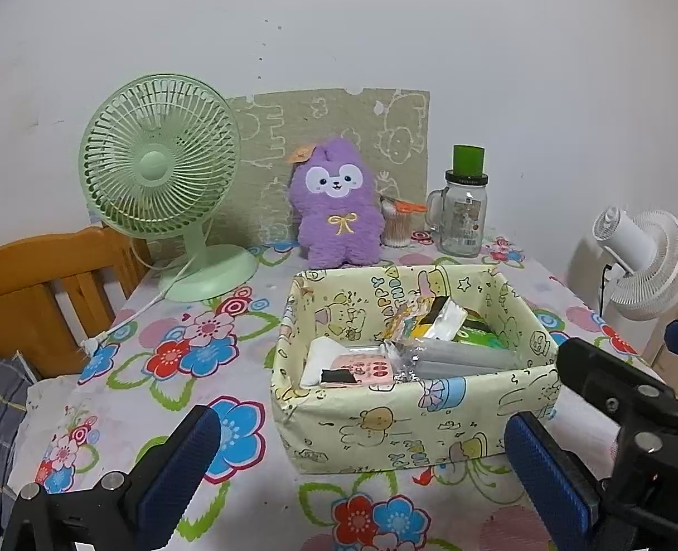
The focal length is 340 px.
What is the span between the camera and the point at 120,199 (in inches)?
13.95

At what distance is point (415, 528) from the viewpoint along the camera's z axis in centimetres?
18.2

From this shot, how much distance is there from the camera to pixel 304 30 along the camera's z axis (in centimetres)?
47.7

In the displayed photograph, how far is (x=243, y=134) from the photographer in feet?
1.809

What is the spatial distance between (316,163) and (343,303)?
303 millimetres

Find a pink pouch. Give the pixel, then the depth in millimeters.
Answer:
(362, 367), 206 millimeters

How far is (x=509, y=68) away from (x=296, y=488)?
75.3 centimetres

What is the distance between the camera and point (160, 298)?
484mm

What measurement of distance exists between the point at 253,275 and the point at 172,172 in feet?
0.732

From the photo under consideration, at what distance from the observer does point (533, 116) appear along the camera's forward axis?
1.908 ft

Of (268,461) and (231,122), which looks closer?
(268,461)

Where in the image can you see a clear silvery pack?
[457, 359]

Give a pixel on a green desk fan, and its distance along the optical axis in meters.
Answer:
[161,183], 0.355 meters

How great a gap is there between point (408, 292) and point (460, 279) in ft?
0.171

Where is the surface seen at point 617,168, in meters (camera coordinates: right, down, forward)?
(0.713, -0.305, 0.645)

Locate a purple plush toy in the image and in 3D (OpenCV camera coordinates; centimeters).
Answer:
(337,206), at (-0.3, -10.5, 51.3)

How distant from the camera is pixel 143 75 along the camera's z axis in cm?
46.5

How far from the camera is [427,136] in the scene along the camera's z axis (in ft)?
1.942

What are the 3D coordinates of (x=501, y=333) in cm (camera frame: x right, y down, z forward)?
(14.4, 4.9, 27.7)

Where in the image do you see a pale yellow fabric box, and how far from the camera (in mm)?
(412, 423), 188 mm

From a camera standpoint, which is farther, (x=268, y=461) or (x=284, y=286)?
(x=284, y=286)

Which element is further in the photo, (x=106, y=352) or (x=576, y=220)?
(x=576, y=220)

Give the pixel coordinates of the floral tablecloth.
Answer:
(384, 535)
